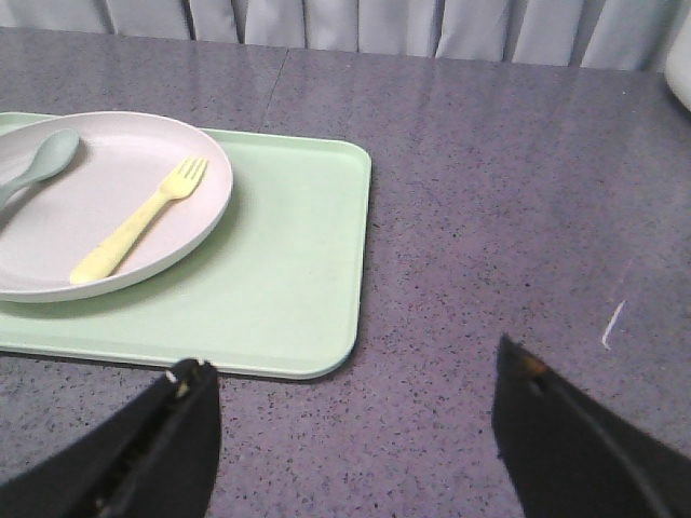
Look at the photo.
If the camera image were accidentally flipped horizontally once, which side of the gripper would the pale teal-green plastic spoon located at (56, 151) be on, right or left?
right

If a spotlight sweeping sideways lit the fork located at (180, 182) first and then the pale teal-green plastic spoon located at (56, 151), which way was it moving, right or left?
left

